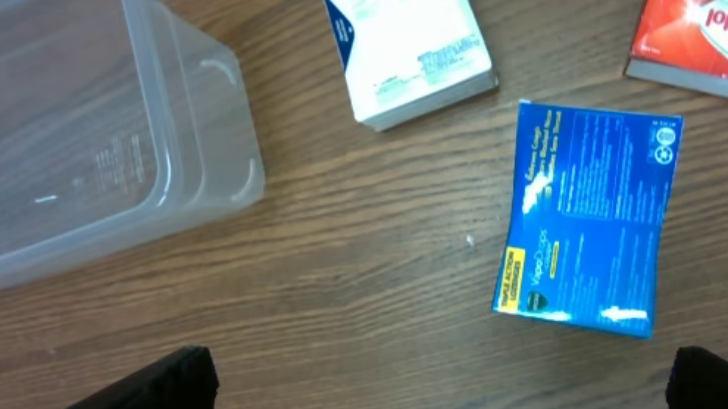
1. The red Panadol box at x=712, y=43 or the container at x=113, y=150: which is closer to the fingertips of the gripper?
The red Panadol box
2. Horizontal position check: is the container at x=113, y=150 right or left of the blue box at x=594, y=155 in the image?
Left
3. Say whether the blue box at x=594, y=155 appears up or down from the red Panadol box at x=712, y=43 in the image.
Down
